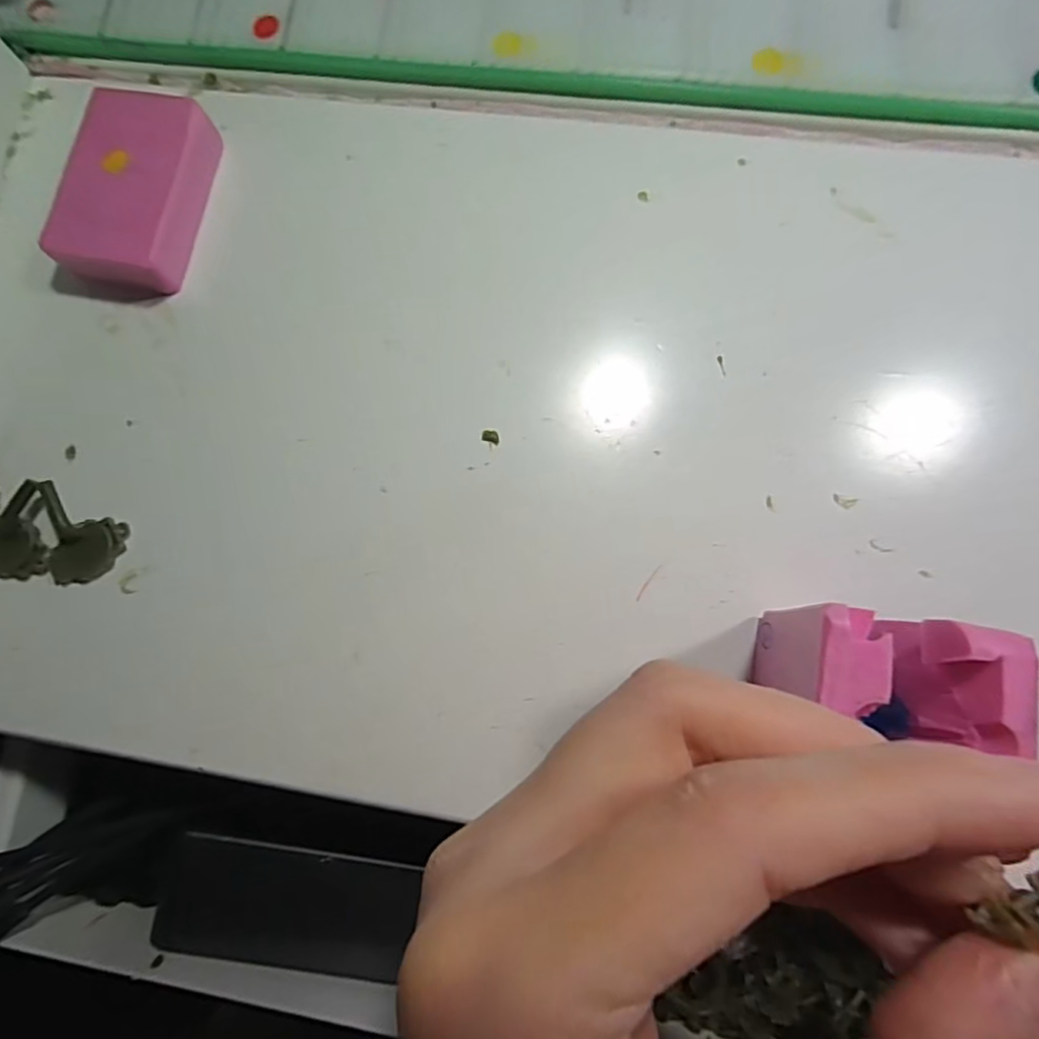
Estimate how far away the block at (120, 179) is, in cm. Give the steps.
Edges: (162, 93), (104, 284)
Physical span ≈ 7.4 cm
Apparent span = √((162 − 104)² + (284 − 93)²) = 200 px
Focal length ≈ 580 px
Distance from the camera = focal length × physical span ÷ apparent span = 580 × 7.4 ÷ 200 = 21.5 cm
